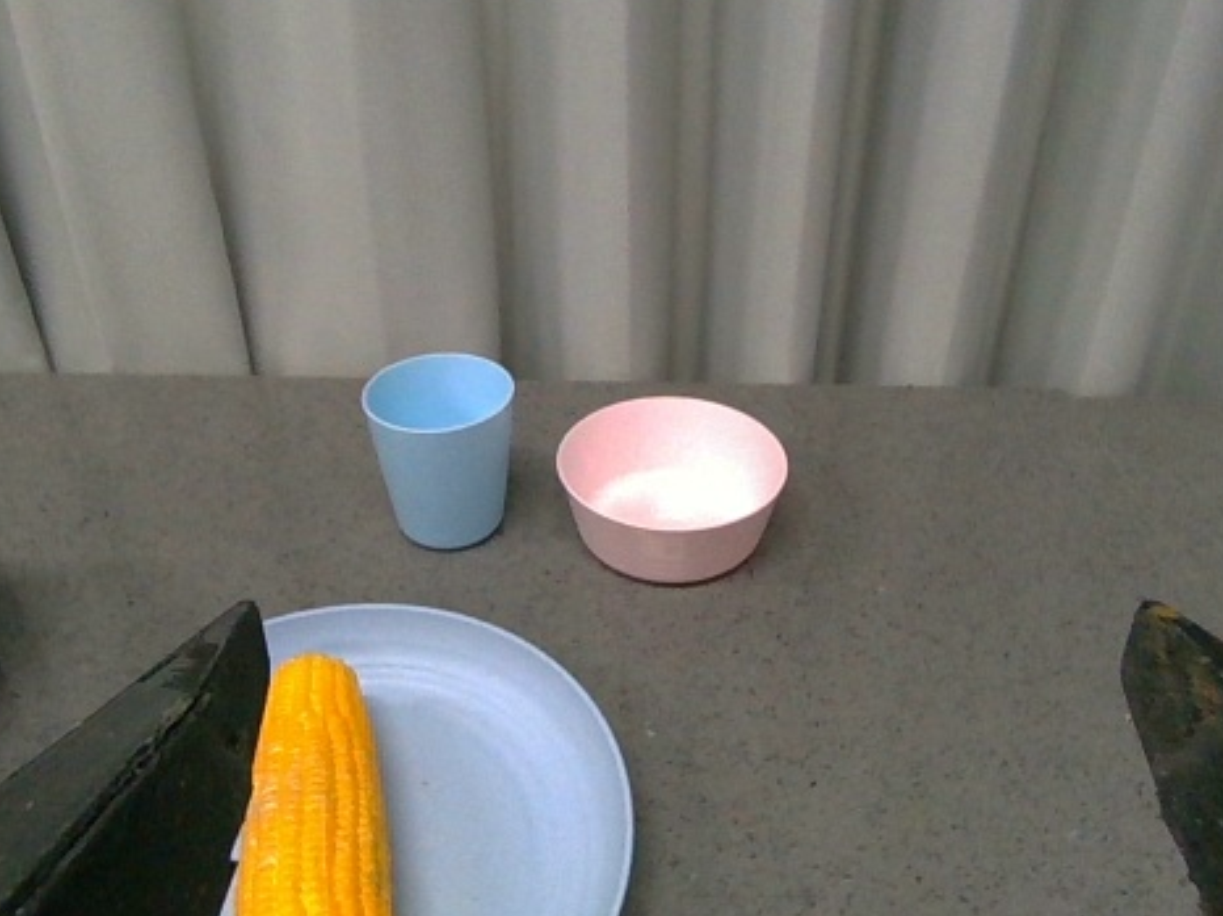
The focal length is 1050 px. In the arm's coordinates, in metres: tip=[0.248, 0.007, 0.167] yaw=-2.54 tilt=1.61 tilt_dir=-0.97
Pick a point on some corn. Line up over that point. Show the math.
Corn: at (318, 838)
Going straight down, the gripper lands: below the image
Gap right in the image ≈ -0.104 m
Gap up in the image ≈ 0.158 m
Image right, in the arm's axes = (cos(yaw), sin(yaw)) = (cos(-2.54), sin(-2.54)) = (-0.824, -0.566)
Image up, in the arm's axes = (-sin(yaw), cos(yaw)) = (0.566, -0.824)
Move = gap right × image right + gap up × image up = -0.104 × (-0.824, -0.566) + 0.158 × (0.566, -0.824) = (0.175, -0.071) m
Goal = tip + move = (0.248, 0.007) + (0.175, -0.071) = (0.423, -0.064) m
Distance to move = √(0.175² + (-0.071)²) = 0.189 m
Lined up before the move (within 0.02 m)? 0.189 ≥ 0.02, so no
